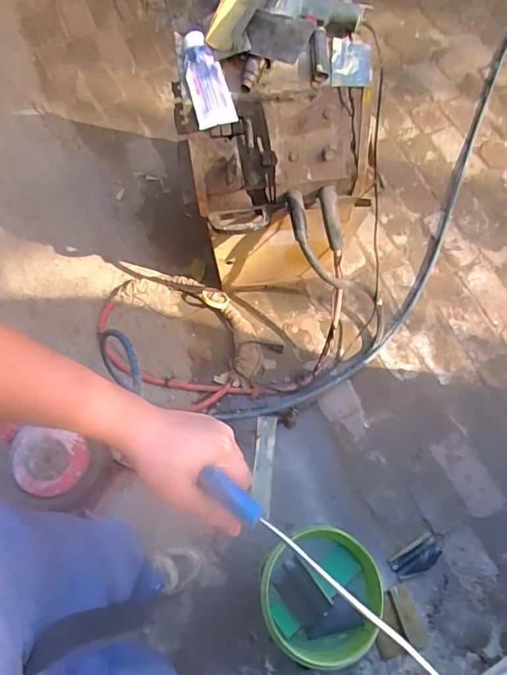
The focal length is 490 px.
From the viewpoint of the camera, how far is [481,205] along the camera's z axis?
5.562ft

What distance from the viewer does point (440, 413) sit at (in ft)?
4.682

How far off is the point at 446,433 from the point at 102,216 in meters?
1.321

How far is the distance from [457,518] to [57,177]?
168.0cm

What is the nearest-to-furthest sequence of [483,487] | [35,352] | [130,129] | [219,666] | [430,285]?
[35,352] → [219,666] → [483,487] → [430,285] → [130,129]

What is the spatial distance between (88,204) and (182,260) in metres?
0.412

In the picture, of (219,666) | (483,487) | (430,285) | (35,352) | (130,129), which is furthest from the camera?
(130,129)

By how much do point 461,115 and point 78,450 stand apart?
5.855ft

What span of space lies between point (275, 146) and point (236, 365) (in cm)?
68.4

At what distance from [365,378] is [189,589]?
2.476 feet

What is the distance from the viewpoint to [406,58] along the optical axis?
2021 mm

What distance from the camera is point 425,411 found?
4.707 feet

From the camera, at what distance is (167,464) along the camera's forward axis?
43.9cm

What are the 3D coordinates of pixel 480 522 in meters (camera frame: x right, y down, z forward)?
(0.600, 0.490, 1.306)

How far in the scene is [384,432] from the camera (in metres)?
1.417

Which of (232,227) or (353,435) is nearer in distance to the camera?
(232,227)

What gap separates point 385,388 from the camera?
1.472 metres

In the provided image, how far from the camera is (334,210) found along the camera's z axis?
3.823 feet

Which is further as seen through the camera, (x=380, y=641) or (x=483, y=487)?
(x=483, y=487)

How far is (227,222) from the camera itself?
1.193m

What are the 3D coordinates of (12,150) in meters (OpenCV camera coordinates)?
(-0.872, -0.676, 1.788)

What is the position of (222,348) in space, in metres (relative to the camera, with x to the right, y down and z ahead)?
(-0.098, 0.035, 1.573)
